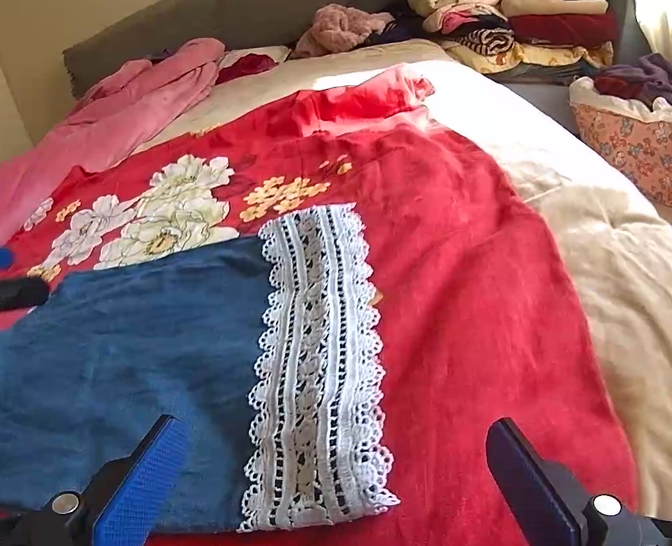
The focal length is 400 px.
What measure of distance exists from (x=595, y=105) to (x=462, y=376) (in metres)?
1.39

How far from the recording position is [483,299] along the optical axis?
205 millimetres

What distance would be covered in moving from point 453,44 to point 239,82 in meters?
0.87

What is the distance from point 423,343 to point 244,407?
0.10m

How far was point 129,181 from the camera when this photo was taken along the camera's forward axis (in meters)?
0.53

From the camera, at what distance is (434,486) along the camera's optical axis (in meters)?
0.14

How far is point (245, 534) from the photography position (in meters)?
0.14

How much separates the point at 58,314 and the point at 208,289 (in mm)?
166

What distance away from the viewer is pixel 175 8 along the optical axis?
1.72 m

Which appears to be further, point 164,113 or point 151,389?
point 164,113

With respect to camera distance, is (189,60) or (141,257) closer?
(141,257)

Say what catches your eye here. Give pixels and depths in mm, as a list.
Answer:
- blanket (467,304): 206 mm
- grey headboard (244,9): 1725 mm

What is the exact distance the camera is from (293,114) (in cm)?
53.5

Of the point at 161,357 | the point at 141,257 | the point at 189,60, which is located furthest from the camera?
the point at 189,60

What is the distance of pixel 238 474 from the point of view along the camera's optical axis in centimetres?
16.1

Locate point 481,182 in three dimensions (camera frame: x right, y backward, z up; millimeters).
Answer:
(126, -321, 80)

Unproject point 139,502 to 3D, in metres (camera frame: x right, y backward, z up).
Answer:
(-0.048, -0.075, -0.055)

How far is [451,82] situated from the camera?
691mm
